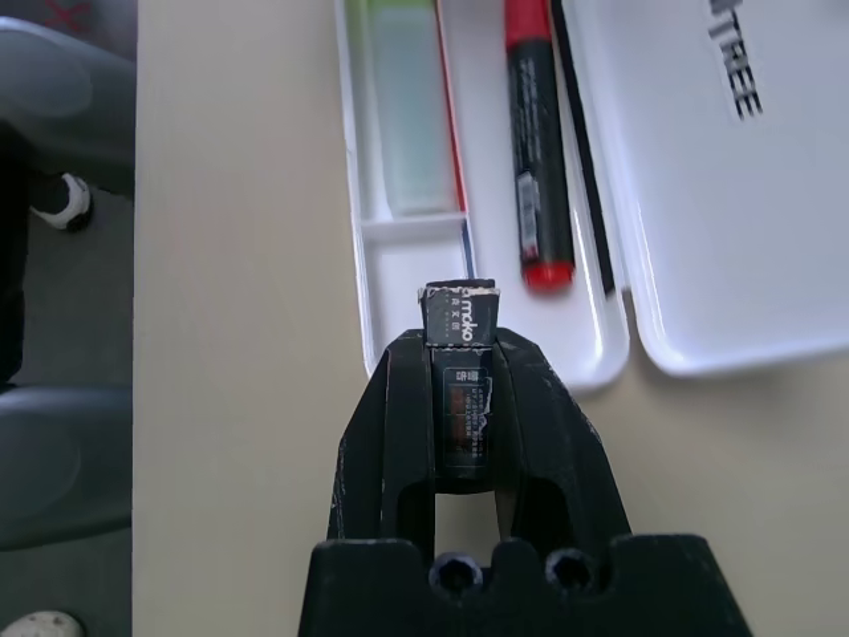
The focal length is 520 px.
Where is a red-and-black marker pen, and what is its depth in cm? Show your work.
Pixel: (547, 246)
Edge pixels: (513, 147), (561, 143)
Size in the image = sqrt((561 - 513)**2 + (147 - 143)**2) = 48 px
True size ~ 1.7 cm
Depth = focal length * true size / size in the image = 520 * 1.7 / 48 = 18.4 cm
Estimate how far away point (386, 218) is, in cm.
18.9
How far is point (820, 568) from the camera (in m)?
0.173
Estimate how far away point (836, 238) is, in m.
0.126
